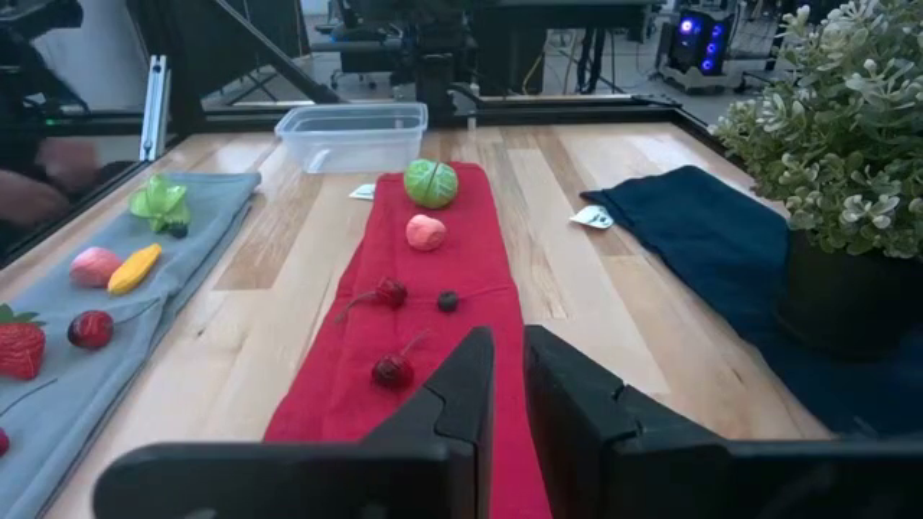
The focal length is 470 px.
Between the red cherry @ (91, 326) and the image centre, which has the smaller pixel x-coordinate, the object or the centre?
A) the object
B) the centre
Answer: A
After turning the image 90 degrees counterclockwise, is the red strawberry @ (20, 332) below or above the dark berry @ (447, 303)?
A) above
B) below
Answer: B
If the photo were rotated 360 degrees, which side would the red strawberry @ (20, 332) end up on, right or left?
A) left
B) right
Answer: A
